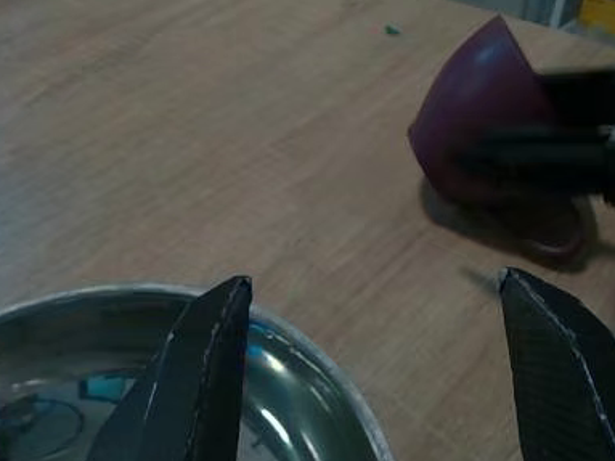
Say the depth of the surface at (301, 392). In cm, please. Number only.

20.3

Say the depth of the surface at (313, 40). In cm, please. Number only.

49.6

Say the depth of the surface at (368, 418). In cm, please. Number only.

18.3

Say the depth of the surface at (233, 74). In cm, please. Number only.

46.3

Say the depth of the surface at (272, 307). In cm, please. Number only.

30.4

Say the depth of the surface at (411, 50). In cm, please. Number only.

47.7

